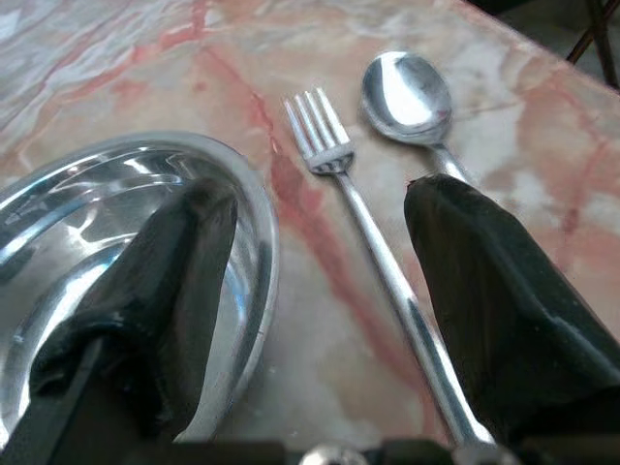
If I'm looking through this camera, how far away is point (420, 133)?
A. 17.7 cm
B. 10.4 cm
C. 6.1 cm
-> A. 17.7 cm
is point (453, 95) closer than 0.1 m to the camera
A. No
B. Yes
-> A. No
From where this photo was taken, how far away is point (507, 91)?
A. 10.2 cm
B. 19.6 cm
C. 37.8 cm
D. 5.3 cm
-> B. 19.6 cm
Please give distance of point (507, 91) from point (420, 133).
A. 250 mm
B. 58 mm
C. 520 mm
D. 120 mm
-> B. 58 mm
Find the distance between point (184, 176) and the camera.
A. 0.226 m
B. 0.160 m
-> B. 0.160 m
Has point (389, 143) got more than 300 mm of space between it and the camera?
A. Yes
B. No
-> B. No
